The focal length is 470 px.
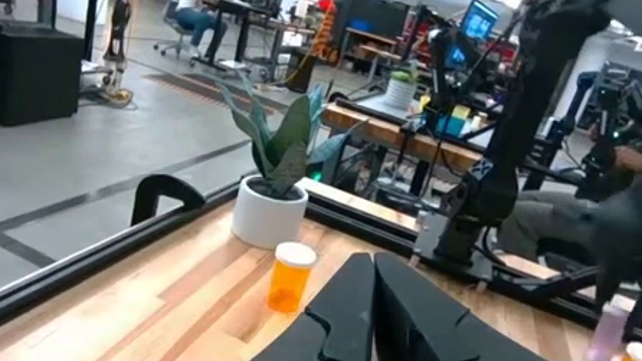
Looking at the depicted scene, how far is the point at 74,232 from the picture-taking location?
2.14m

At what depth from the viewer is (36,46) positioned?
3.07 meters

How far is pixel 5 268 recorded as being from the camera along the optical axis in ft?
5.90

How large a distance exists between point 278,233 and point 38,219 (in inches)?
77.48

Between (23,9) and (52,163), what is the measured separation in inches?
86.82

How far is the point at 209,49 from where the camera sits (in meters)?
5.43

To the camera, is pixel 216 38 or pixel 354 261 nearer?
pixel 354 261

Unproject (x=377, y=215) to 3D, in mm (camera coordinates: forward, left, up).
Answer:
(850, -104, -63)

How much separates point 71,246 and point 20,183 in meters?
0.67

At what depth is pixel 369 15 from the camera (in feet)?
15.78

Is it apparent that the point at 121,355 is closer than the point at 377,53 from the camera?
Yes

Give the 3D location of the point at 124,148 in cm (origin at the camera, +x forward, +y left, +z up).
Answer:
(320.6, 132.9, 21.3)

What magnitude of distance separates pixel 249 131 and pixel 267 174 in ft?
0.20

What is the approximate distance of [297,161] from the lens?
0.61m

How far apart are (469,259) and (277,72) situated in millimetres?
4920

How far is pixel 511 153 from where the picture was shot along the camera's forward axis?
25.26 inches

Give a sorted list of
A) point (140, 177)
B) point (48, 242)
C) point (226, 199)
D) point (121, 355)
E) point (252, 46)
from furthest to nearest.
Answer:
1. point (252, 46)
2. point (140, 177)
3. point (48, 242)
4. point (226, 199)
5. point (121, 355)

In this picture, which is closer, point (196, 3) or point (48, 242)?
point (48, 242)

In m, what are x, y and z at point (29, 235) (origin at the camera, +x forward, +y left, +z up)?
(2.034, 1.258, -0.237)

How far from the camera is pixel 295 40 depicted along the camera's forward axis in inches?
208.16

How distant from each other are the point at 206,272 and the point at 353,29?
469.0cm

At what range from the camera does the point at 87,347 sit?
1.328ft

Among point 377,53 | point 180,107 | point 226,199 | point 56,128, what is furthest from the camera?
point 377,53
